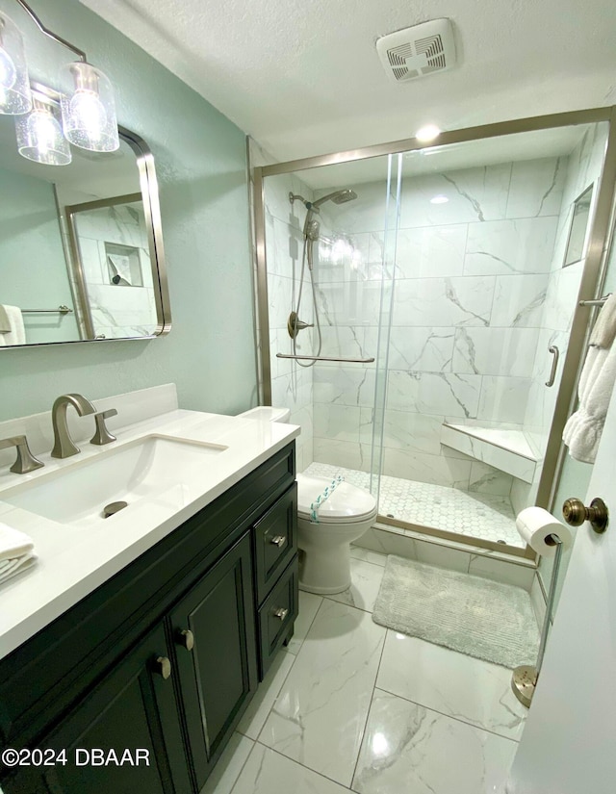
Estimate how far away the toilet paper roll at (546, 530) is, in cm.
110.9
